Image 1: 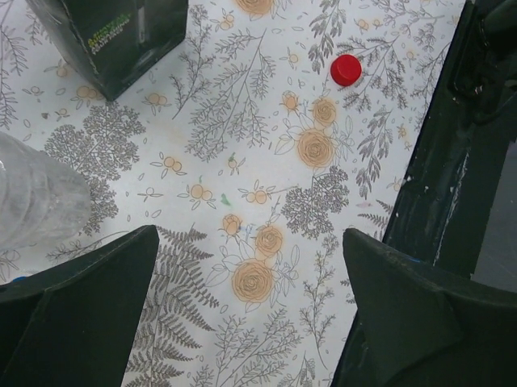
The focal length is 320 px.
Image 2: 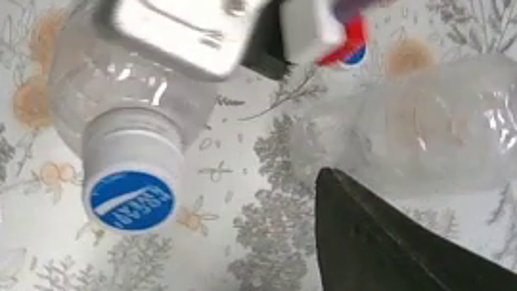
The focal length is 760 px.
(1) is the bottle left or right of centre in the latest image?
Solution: right
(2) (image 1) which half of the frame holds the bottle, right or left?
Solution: left
